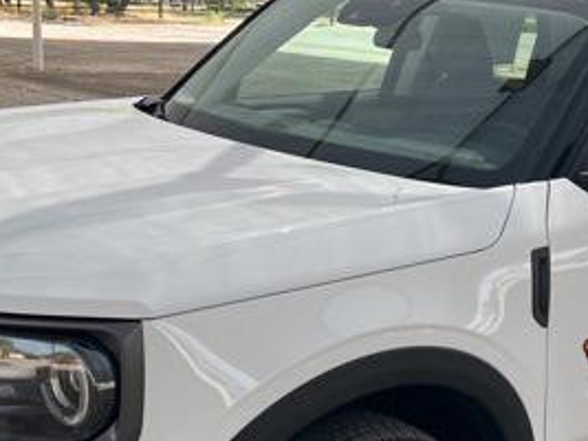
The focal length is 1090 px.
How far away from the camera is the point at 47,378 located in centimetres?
198

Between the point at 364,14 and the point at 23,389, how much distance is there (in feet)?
6.20

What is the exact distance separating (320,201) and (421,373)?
0.43 metres

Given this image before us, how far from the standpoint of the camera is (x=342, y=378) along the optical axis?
218cm

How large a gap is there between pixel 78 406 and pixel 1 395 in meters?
0.14

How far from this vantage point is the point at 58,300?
196 centimetres

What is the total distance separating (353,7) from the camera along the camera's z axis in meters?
3.52

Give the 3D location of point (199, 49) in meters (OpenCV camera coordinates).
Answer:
(-2.36, -4.27, 28.02)

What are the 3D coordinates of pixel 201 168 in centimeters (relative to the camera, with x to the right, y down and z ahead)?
(-22, -12, 270)

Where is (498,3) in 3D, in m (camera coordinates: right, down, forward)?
(0.59, -0.62, 3.14)

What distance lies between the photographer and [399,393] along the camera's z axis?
2.44 meters

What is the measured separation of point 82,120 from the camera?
11.2 ft

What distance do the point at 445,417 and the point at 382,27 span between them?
1.32m

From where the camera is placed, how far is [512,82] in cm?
286

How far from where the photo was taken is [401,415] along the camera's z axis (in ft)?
8.33

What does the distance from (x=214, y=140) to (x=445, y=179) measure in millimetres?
764

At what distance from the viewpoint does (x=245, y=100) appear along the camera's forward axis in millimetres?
3408
